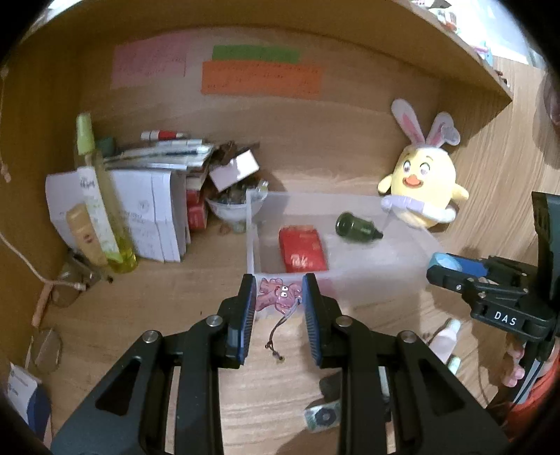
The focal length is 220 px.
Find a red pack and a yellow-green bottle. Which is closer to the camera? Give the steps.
Red pack: pixel (300, 244), depth ≈ 29.4 cm
Yellow-green bottle: pixel (102, 203), depth ≈ 18.5 cm
Compare the depths: 18.5 < 29.4
Answer: yellow-green bottle
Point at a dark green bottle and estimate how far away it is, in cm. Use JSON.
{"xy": [352, 228], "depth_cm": 31.4}
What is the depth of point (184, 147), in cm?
25.5
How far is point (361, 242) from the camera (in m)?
0.347
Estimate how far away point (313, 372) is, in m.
0.174
